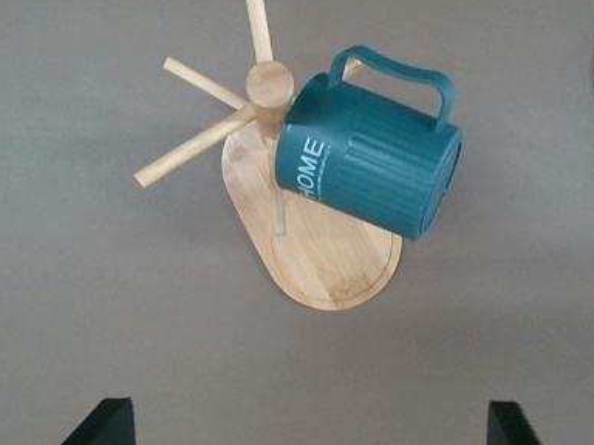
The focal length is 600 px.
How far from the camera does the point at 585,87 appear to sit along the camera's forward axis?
0.603 metres

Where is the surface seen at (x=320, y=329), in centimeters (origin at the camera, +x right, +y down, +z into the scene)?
(2.5, 10.8, 60.5)

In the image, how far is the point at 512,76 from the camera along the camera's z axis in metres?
0.600

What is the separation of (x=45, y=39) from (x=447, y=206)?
422 millimetres

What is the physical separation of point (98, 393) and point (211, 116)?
290mm

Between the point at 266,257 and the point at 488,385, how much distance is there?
0.267 m

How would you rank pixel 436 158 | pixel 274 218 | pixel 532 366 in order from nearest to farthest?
pixel 436 158 → pixel 274 218 → pixel 532 366

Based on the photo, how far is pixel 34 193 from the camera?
58.8 cm

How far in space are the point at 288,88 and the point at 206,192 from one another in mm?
303

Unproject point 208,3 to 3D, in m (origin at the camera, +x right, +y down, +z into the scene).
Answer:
(-0.085, -0.213, 0.585)

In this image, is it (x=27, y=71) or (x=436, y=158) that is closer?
(x=436, y=158)

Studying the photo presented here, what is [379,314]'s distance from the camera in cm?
60.7

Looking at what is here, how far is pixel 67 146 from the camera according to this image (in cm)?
58.7

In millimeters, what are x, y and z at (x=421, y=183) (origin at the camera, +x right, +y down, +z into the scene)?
(71, -23, 337)

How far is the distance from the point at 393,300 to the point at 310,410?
0.456 ft

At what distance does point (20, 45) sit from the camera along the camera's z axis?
581mm

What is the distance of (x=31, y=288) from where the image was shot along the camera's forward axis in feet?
1.946

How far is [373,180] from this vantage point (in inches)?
13.61

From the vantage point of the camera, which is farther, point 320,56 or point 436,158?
point 320,56

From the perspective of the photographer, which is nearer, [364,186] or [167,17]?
[364,186]

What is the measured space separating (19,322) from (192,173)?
0.216 meters

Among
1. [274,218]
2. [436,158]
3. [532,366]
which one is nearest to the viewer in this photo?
[436,158]

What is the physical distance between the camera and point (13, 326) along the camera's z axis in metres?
0.594
